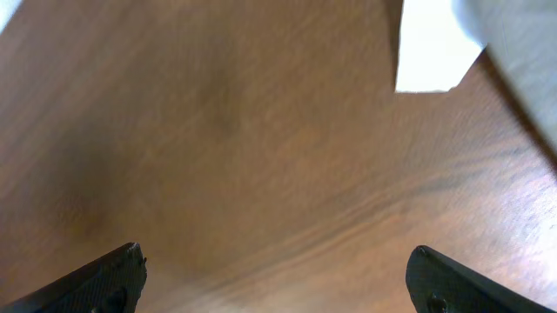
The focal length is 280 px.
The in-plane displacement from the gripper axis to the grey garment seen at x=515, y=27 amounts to 15 centimeters to the right and 7 centimeters up.
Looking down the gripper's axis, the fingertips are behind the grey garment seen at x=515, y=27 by 13 centimeters.
